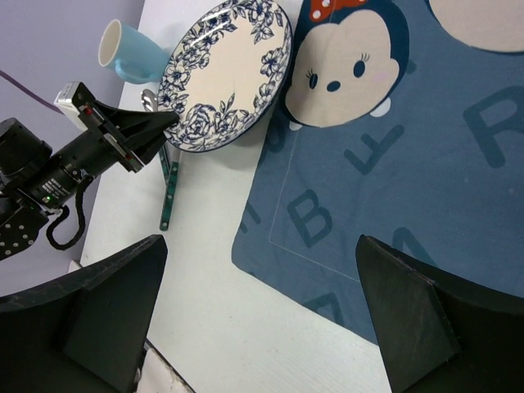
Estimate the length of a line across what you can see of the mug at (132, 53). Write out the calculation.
Physical size: about 8.1 cm
Opposite edges: (119, 75), (144, 35)
Apparent size = sqrt((144 - 119)^2 + (75 - 35)^2) = 47 px
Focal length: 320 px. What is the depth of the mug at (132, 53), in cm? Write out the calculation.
Distance = focal length * physical size / apparent size = 320 * 8.1 / 47 = 55.1 cm
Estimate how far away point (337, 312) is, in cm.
31.4
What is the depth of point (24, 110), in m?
0.643
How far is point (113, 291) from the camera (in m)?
0.097
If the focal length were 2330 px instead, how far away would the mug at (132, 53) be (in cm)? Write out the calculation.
Distance = focal length * physical size / apparent size = 2330 * 8.1 / 47 = 401.6 cm
